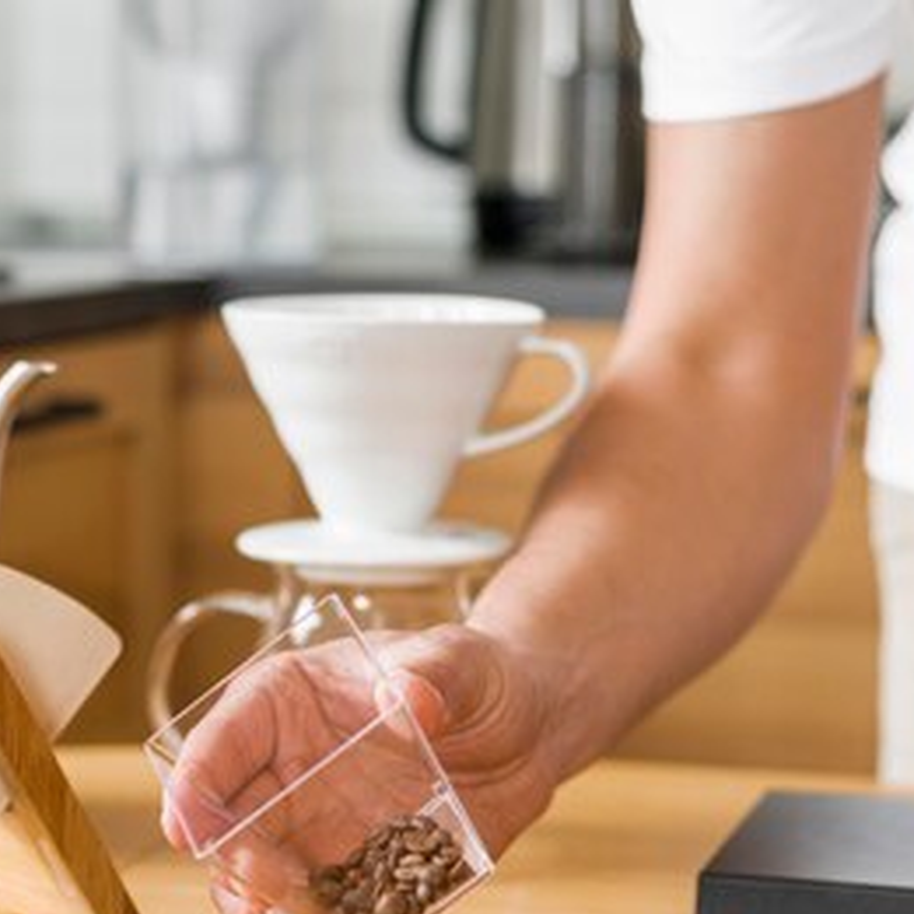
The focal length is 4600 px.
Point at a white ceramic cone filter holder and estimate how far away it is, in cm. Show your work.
Location: (390, 393)
Edges: (260, 397), (590, 386)
Apparent span = √((590 - 260)² + (397 - 386)²) = 330 px
Actual span ≈ 14.2 cm
Distance = focal length × actual span / apparent span = 4600 × 14.2 / 330 = 197.9 cm
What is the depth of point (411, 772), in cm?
170.4
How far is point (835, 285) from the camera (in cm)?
219.9
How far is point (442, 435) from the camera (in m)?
1.992
